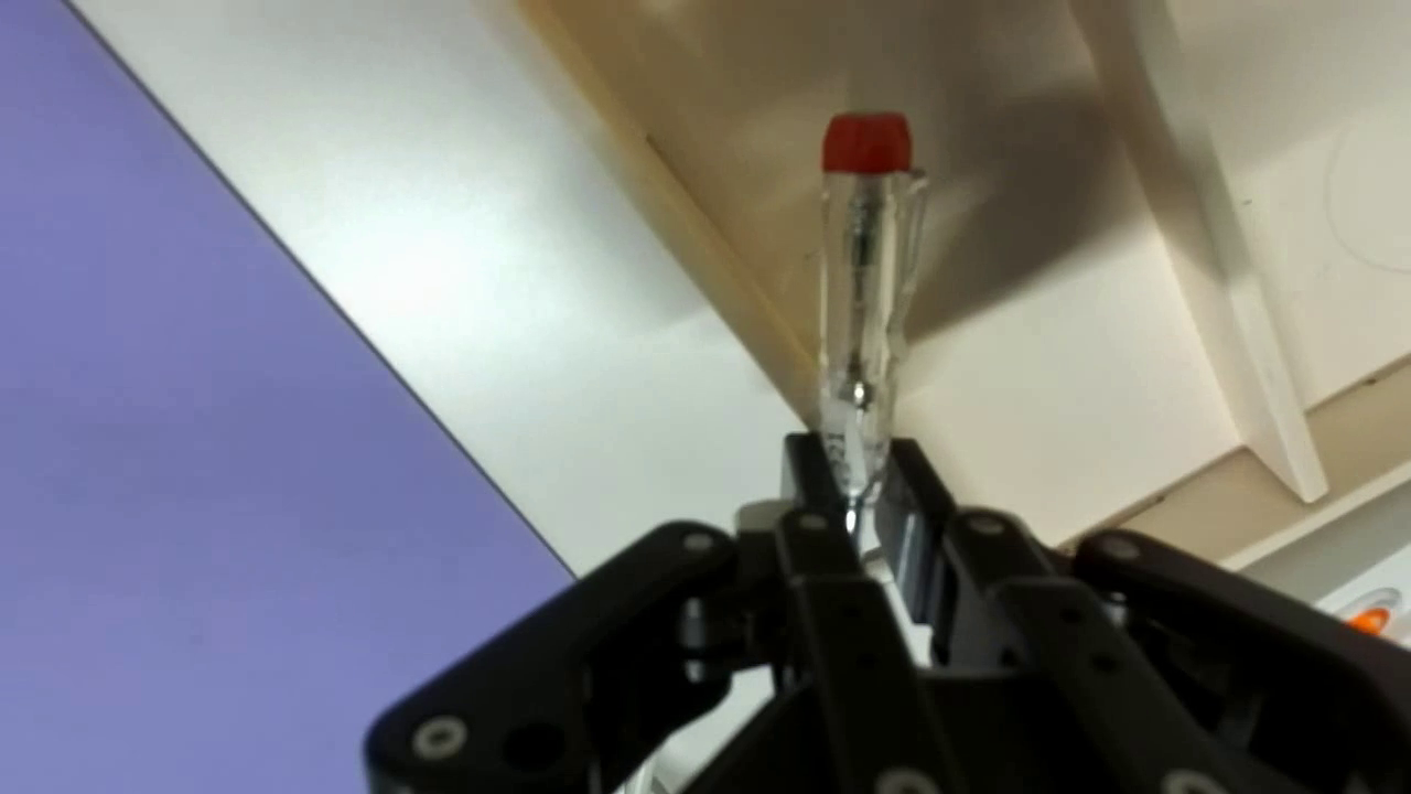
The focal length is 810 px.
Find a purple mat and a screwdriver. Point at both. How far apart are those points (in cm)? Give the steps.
Purple mat: at (222, 441), depth ≈ 19.2 cm
Screwdriver: at (865, 288), depth ≈ 15.0 cm
Offset in the image plane ≈ 14.8 cm
Depth offset = 19.2 − 15.0 = 4.2 cm
Straight-line distance = √(offset in the image plane² + depth offset²) = √(14.8² + 4.2²) = 15.4 cm
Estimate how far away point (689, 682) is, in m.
0.122
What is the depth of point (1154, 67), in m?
0.161
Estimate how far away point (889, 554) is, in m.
0.159
